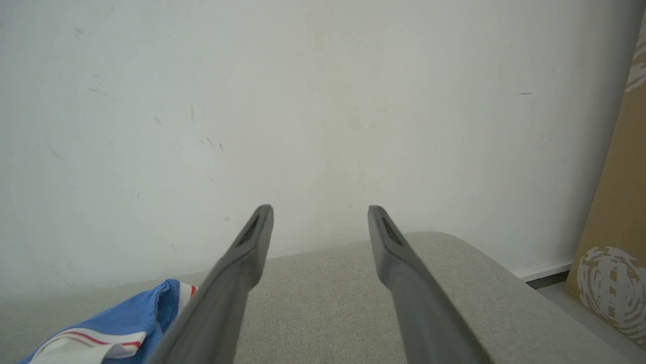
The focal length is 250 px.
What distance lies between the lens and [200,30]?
0.405 m

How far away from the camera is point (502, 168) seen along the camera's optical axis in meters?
0.567

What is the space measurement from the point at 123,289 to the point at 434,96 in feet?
2.172

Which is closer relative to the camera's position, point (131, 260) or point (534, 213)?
point (131, 260)

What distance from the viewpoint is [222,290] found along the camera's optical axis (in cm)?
7.2

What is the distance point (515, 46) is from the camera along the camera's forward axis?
478 mm

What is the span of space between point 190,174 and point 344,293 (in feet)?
1.175

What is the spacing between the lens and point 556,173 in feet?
1.948

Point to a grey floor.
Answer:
(580, 315)

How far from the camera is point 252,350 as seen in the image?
262 mm

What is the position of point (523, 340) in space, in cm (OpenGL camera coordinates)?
(21.1, -16.4, -24.5)

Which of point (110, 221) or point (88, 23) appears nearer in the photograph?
point (88, 23)

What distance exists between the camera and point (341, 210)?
1.791 ft

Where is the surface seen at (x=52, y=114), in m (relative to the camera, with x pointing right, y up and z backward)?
(-0.467, 0.118, -0.417)

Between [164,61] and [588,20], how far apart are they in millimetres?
841

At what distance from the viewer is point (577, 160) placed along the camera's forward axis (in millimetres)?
589

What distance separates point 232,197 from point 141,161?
0.177 m
